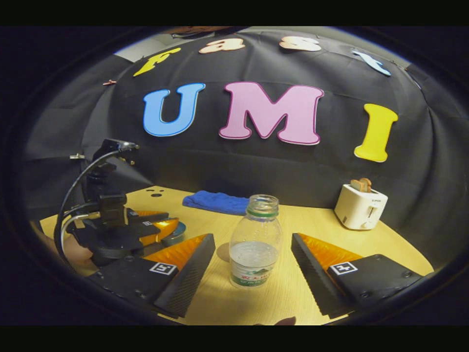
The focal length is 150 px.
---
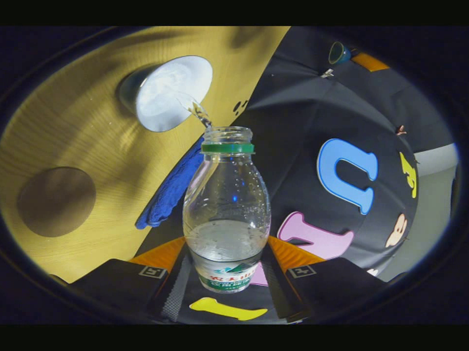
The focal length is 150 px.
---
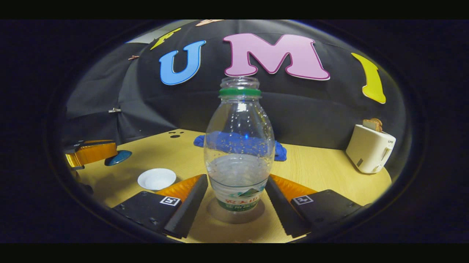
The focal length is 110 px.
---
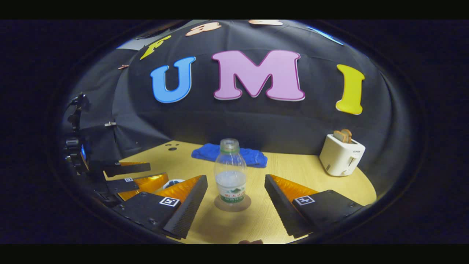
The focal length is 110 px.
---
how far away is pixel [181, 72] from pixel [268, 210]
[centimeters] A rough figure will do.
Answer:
About 74 centimeters.
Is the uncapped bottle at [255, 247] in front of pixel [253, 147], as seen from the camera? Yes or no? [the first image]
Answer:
Yes.
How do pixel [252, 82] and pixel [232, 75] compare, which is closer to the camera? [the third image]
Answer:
Pixel [252, 82].
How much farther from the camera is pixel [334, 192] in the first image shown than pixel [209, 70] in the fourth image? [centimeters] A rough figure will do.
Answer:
15 centimeters.
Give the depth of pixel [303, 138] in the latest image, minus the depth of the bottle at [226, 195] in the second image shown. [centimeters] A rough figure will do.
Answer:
40 centimeters.
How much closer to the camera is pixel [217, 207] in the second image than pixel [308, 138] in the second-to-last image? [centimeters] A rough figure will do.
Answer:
33 centimeters.
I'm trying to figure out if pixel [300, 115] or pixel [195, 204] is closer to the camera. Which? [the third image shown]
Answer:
Pixel [195, 204].
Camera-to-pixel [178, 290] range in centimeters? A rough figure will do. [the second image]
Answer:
About 6 centimeters.
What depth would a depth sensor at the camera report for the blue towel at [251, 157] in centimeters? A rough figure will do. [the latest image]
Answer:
About 48 centimeters.
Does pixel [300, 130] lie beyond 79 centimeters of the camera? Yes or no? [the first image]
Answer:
No.
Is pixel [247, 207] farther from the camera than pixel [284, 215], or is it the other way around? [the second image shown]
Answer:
Pixel [284, 215].
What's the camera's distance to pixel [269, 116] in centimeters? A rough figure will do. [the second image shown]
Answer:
About 57 centimeters.
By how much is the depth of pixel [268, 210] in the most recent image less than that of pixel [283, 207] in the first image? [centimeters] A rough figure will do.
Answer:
39 centimeters.
